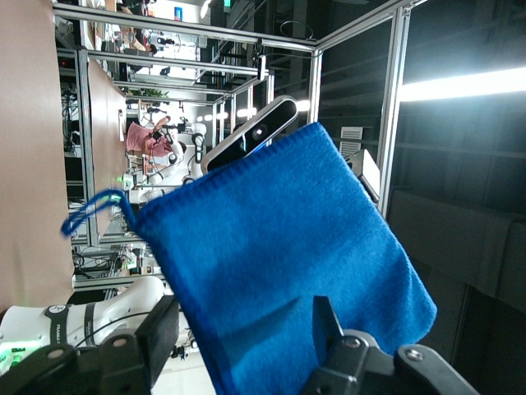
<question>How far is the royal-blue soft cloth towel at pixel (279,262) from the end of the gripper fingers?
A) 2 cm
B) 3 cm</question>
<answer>B)</answer>
